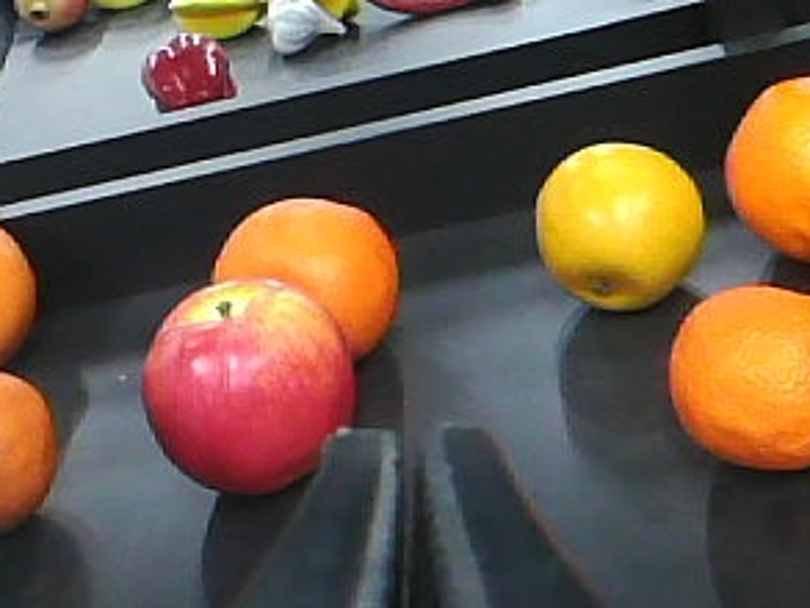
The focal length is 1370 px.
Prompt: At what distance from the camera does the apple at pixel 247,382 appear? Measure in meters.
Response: 0.593 m

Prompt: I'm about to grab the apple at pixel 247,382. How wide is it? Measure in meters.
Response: 0.091 m

